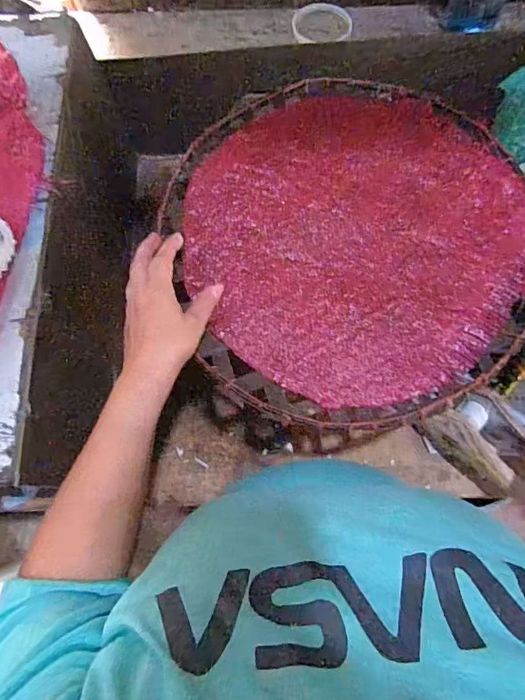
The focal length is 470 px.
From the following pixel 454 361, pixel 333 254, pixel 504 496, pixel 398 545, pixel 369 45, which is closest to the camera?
pixel 398 545

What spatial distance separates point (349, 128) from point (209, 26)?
369 mm

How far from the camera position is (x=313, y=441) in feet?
2.009

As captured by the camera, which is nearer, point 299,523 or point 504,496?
point 299,523

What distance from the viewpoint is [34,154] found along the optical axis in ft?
1.559

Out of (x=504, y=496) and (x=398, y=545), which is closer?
(x=398, y=545)

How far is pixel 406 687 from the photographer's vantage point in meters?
0.214

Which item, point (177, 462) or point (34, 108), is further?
point (177, 462)

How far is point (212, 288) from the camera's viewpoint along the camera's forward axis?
1.508 ft

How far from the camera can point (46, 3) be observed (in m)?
0.744

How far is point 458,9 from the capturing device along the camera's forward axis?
0.651 m

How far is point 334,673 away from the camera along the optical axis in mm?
224

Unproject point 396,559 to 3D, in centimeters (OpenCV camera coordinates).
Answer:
(8.0, 12.4, 28.3)

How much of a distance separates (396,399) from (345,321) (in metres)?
0.087

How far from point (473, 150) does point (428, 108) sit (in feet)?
0.232

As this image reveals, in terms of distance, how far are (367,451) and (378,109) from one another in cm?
40.6

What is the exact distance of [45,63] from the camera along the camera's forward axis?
1.718 ft

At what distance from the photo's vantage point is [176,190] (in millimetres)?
498

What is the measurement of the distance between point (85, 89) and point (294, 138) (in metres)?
0.236

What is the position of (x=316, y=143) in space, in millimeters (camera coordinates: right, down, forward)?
(59, -225, 507)

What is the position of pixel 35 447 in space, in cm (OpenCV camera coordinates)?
(-19.5, 8.4, 41.1)

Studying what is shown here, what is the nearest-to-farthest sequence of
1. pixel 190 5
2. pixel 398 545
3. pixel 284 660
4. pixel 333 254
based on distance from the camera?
pixel 284 660 < pixel 398 545 < pixel 333 254 < pixel 190 5

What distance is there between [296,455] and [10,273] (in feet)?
1.277
